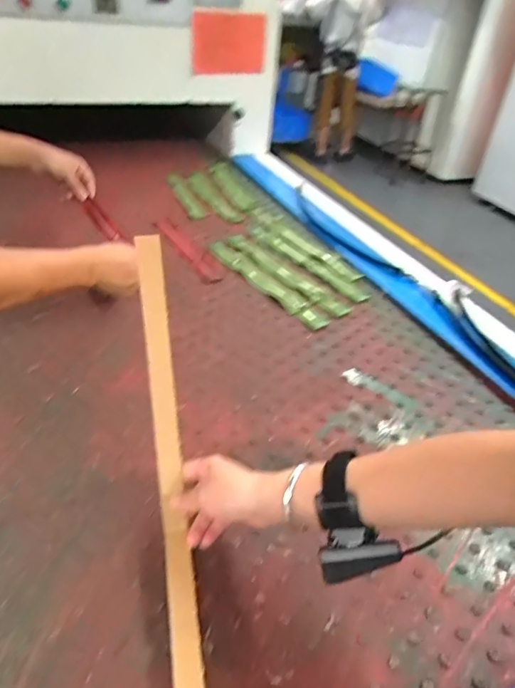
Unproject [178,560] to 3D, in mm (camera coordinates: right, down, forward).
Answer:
(-75, 204, 465)

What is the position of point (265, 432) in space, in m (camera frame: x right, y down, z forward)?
(0.010, 0.113, 0.629)

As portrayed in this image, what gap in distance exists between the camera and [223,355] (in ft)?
2.45

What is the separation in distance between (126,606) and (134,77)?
4.178 feet

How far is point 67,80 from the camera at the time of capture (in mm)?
1240

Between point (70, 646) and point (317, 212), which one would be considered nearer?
point (70, 646)

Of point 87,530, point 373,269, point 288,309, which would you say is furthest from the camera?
point 373,269

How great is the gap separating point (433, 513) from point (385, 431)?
0.27m

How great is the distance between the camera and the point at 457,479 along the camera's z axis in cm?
36.4

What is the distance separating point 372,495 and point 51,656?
0.981 ft

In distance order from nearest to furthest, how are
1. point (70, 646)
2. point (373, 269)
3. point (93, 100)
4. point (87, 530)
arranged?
point (70, 646) < point (87, 530) < point (373, 269) < point (93, 100)

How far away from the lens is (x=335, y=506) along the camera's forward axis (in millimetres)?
402

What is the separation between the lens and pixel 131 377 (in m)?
0.70

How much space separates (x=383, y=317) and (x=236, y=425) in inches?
15.23

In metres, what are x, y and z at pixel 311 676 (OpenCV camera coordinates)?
(0.046, 0.279, 0.413)

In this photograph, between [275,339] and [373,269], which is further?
[373,269]

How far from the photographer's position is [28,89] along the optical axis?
3.970 ft

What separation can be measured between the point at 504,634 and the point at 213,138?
146.0 cm

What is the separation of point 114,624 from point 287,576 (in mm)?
163

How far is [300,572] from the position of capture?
1.591 feet

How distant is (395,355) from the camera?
2.645ft

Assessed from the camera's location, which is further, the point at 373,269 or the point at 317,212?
the point at 317,212

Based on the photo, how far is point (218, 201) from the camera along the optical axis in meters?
1.29
